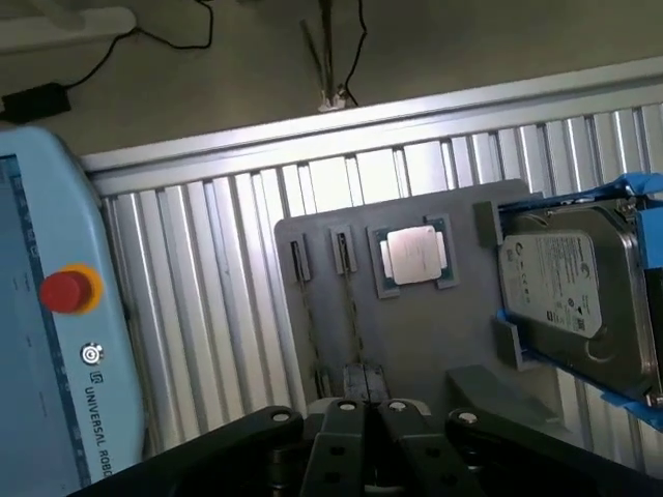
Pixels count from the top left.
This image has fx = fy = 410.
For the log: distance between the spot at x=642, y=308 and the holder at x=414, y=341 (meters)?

around 0.172 meters

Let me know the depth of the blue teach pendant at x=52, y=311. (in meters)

around 0.280 meters

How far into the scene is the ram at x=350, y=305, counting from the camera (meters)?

around 0.330 meters

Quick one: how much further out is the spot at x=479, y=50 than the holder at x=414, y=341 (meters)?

around 0.827 meters

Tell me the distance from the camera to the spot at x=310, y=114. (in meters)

around 1.162 meters

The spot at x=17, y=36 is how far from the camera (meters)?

around 1.154 meters

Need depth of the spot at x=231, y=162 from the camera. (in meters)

around 0.339 meters

